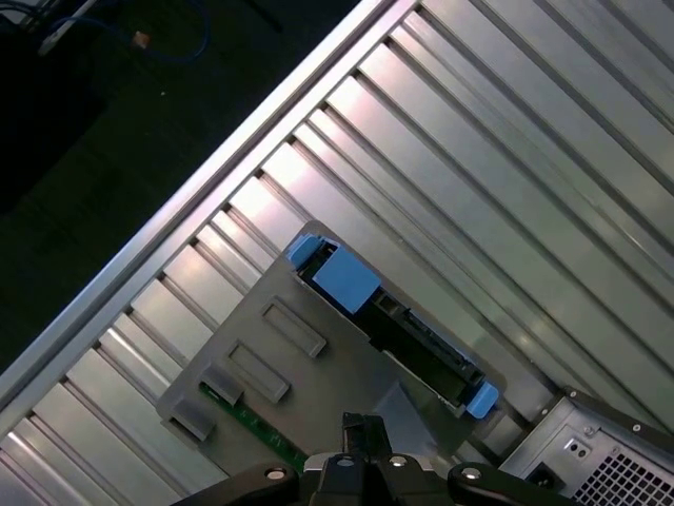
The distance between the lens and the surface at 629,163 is 358 mm.
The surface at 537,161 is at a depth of 358 mm.
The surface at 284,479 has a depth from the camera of 103 mm.
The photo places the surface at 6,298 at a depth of 1126 mm.
